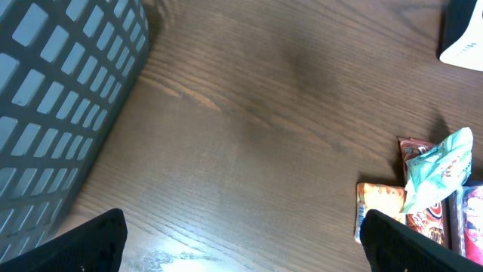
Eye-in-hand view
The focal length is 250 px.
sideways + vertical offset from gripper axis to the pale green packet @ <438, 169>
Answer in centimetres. Shift 23.4 centimetres to the right and 9.1 centimetres down.
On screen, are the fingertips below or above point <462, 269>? The fingertips appear above point <462, 269> in the picture.
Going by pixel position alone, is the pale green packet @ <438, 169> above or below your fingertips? The pale green packet @ <438, 169> appears above the fingertips in the camera image.
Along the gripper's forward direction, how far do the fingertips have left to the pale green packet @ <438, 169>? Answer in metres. 0.172 metres.
